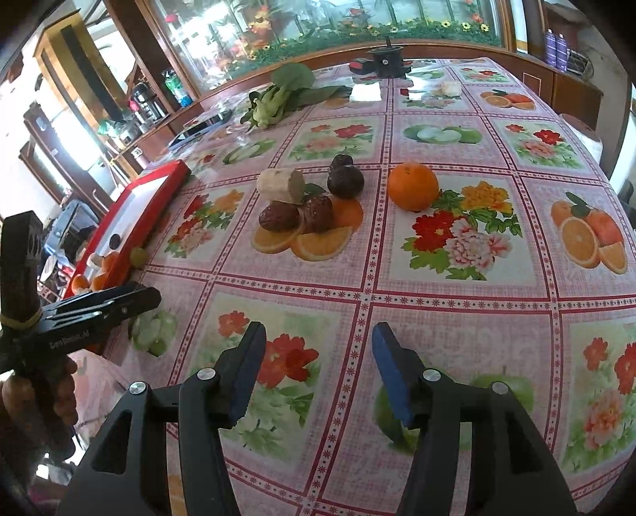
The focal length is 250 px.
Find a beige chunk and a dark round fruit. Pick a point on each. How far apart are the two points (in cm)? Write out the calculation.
Beige chunk: pixel (283, 185), depth ≈ 18.3 cm
Dark round fruit: pixel (345, 181), depth ≈ 17.5 cm
Difference across the image ≈ 4.7 cm
Depth difference = 18.3 - 17.5 = 0.8 cm
Total distance = √(difference across the image² + depth difference²) = √(4.7² + 0.8²) = 4.8 cm
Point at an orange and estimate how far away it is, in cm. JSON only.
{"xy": [412, 185], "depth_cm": 14.3}
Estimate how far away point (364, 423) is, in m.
0.10
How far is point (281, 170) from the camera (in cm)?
18.8
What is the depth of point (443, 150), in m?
0.19
